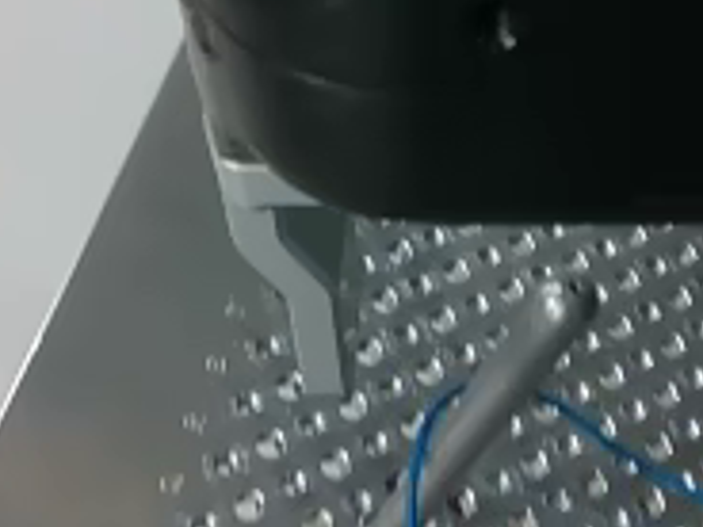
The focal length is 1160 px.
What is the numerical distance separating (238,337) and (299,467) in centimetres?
4.6

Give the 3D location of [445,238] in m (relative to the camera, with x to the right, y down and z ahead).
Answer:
(0.032, -0.009, 0.394)

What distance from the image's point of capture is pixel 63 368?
0.34 m

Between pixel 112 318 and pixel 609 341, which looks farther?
pixel 609 341

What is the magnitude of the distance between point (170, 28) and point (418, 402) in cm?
16.8

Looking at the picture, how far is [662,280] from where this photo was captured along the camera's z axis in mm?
403

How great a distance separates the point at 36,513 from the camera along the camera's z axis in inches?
12.69

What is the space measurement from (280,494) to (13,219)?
0.12 m

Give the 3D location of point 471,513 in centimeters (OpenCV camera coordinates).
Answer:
(3.6, 7.6, 34.7)

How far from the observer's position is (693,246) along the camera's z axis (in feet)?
1.36

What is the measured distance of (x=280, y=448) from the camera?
34.6 cm

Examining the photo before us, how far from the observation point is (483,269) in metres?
0.39

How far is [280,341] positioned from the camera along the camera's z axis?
0.36 metres

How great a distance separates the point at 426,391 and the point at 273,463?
0.05 m

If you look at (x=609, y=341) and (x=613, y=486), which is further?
(x=609, y=341)

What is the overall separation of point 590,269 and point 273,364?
118 mm

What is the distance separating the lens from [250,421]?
34.7 centimetres

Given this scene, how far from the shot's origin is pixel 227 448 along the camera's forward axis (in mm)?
342

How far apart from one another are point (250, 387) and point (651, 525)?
0.434 ft

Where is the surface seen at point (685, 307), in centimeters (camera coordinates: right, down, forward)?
(11.8, 1.5, 40.0)
